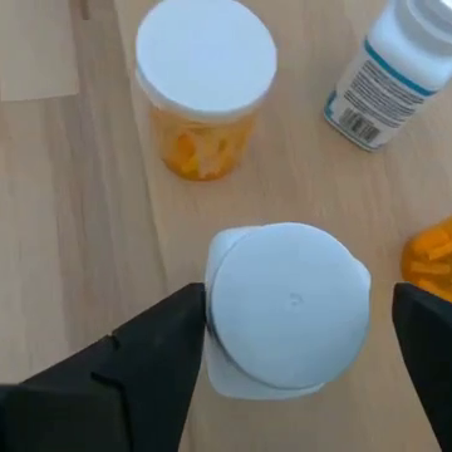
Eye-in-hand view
Please identify whether the printed label at (381, 97) or the orange bottle at (204, 86) is closer to the gripper's fingertips.
the orange bottle

If the robot picked up the white-bodied bottle at (288, 305) and set it down at the printed label at (381, 97), would the object move farther from the camera or closer to the camera?
farther

To get to the printed label at (381, 97) in this view, which way must the white-bodied bottle at (288, 305) slide, left or right?
right

Assuming the white-bodied bottle at (288, 305) stays put, should the orange bottle at (204, 86) be carried down or up in the picture to reach it?
down

